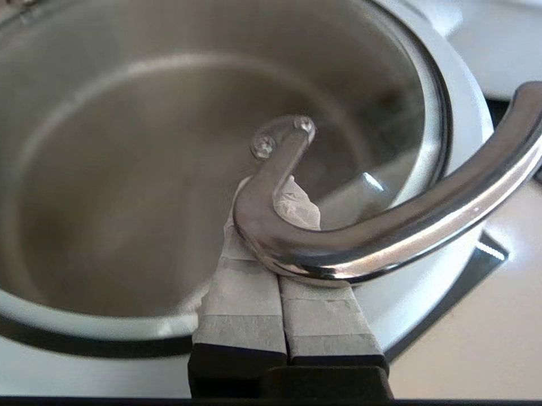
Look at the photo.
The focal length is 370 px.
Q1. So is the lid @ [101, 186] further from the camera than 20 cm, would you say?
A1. yes

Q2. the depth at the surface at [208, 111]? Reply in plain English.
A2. I'd say 35.1 cm.

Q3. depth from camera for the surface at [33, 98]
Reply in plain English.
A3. Looks like 28.3 cm.

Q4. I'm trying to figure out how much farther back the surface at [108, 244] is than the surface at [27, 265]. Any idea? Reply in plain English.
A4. Looks like 4.4 cm.

